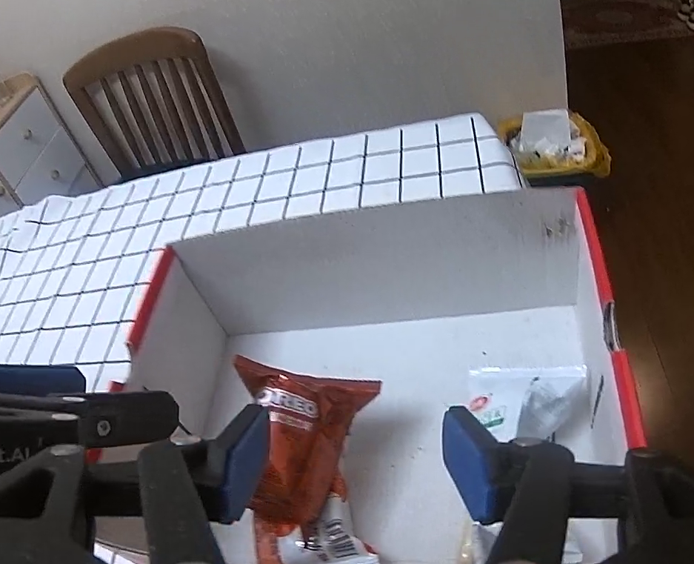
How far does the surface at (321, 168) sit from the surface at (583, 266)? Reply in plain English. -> Estimated: 0.318 meters.
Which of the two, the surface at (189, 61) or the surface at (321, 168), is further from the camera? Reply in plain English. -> I think the surface at (189, 61).
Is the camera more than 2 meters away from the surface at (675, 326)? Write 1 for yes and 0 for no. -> 0
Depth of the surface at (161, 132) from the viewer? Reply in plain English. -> 1.270 meters or so.
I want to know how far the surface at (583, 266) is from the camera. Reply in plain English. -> The surface at (583, 266) sits about 0.299 meters away.
